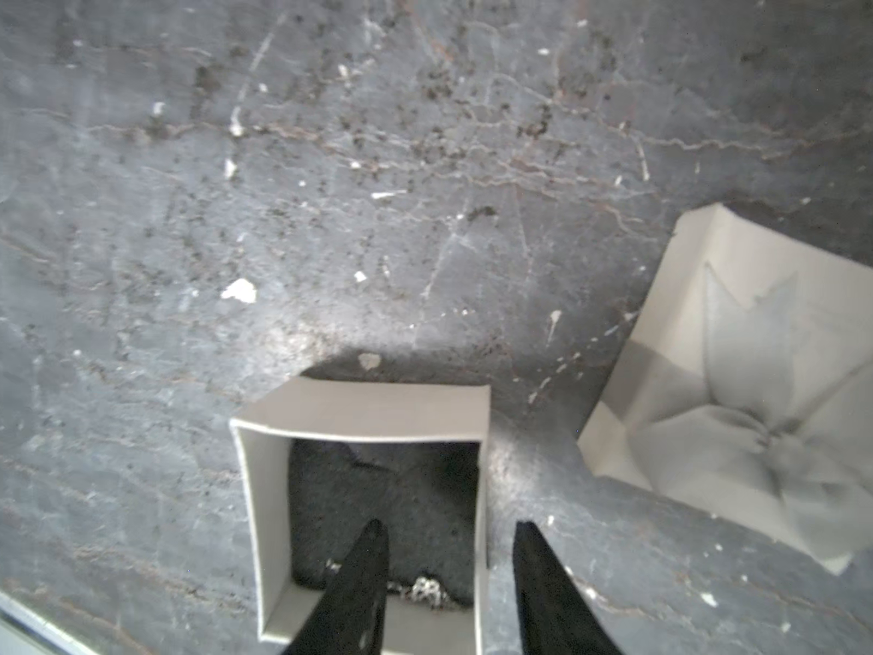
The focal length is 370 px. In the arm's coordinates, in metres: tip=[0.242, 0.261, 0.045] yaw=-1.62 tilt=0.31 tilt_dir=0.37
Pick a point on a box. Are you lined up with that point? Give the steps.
Box: pixel (862, 358)
Spot straight below the gripper: (483, 467)
Error right in the picture ≈ 0.094 m
Error up in the picture ≈ 0.046 m
Picture right, in the arm's axes = (cos(yaw), sin(yaw)) = (cos(-1.62), sin(-1.62)) = (-0.049, -0.999)
Picture up, in the arm's axes = (-sin(yaw), cos(yaw)) = (0.999, -0.049)
Move = error right × picture right + error up × picture up = 0.094 × (-0.049, -0.999) + 0.046 × (0.999, -0.049) = (0.041, -0.096) m
Target = tip + move = (0.242, 0.261) + (0.041, -0.096) = (0.283, 0.165) m
Distance to move = √(0.041² + (-0.096)²) = 0.104 m
Lined up (within 0.02 m)? 0.104 ≥ 0.02, so no
